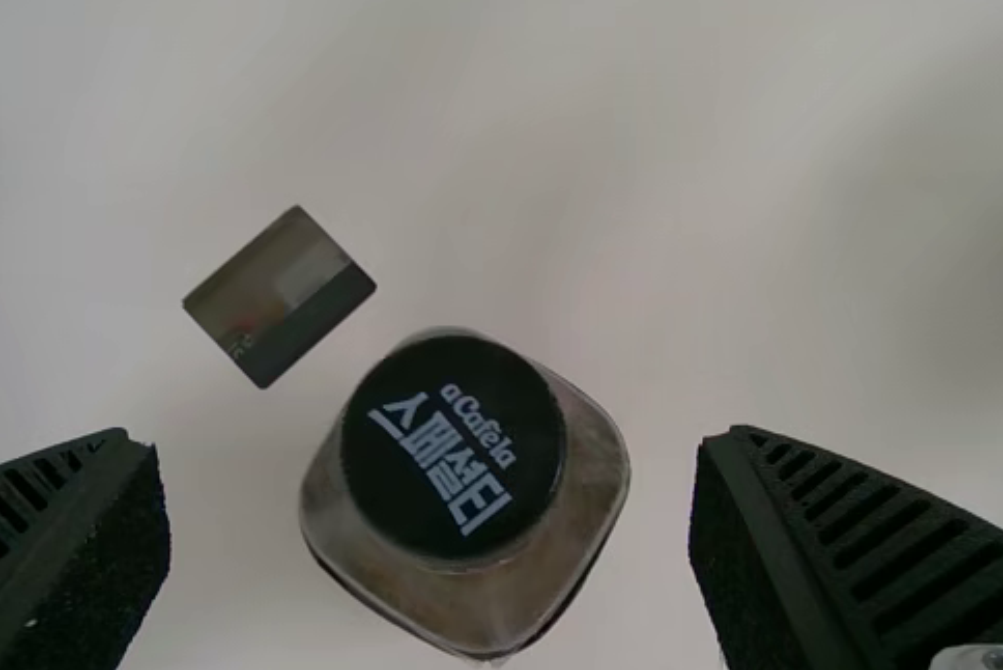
Q: Determine the physical width of the black cap. Give it in millimetres.
A: 37
